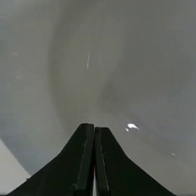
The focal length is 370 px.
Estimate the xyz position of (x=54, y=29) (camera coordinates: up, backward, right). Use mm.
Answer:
(28, -151, -18)

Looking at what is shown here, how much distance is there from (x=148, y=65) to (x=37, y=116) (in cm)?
5.5

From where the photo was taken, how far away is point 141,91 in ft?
0.537

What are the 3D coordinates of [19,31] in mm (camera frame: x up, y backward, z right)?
(27, -148, -32)

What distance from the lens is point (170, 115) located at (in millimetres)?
168

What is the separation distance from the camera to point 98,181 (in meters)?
0.092

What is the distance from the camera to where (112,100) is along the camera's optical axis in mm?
168

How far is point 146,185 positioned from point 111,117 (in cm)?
8.6

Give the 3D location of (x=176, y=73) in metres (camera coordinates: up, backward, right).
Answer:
(0.010, -0.155, 0.033)

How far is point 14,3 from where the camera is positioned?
141 millimetres

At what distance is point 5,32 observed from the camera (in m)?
0.148

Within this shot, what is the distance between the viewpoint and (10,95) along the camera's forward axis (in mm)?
162

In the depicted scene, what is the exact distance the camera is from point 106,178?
9.0cm

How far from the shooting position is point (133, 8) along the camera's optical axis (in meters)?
0.143

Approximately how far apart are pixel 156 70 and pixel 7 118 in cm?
6.9
